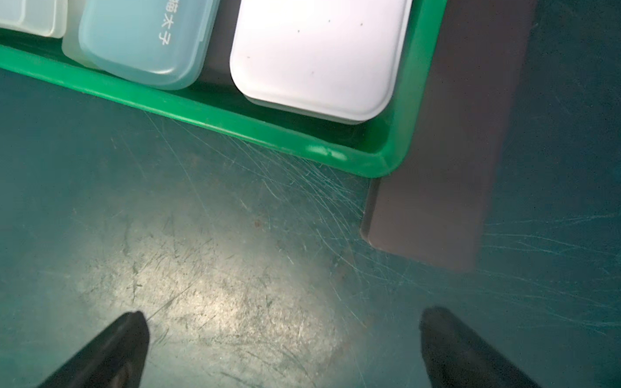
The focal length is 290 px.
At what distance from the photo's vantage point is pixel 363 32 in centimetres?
15.4

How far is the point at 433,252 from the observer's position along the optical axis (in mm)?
197

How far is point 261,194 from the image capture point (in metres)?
0.214

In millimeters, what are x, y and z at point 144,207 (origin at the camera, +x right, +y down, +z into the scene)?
(-126, 9, 211)

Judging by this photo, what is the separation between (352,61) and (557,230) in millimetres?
185

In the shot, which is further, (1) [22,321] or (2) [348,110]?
(1) [22,321]

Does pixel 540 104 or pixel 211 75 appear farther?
pixel 540 104

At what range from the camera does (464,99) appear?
0.191 m

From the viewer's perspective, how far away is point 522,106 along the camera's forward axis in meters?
0.218

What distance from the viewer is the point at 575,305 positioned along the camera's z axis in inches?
9.08

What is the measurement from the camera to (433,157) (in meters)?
0.193

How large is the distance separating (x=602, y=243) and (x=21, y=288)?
42.4cm

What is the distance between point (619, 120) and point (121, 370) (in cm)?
31.2

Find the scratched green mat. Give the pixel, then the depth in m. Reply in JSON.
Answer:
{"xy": [222, 280], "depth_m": 0.218}

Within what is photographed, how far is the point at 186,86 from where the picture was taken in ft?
0.553

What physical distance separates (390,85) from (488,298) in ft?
0.531

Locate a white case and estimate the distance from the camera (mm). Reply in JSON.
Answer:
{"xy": [327, 12], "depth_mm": 152}

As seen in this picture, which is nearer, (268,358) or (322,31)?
(322,31)

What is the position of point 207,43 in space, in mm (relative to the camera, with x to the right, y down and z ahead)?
(-64, -87, 170)
